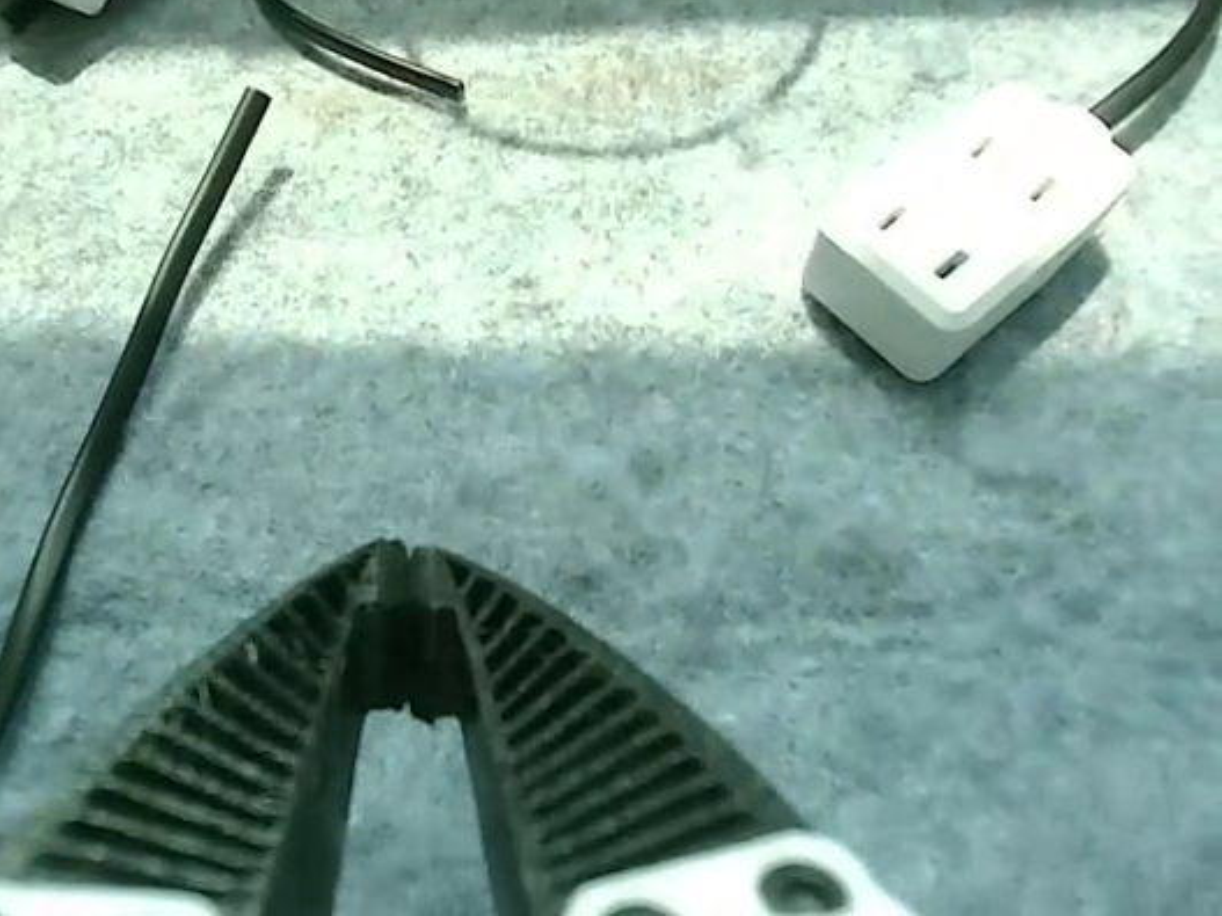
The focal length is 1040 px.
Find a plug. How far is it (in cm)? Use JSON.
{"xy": [961, 226], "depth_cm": 16.7}
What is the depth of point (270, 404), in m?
0.187
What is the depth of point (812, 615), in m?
0.158
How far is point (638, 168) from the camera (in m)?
0.206
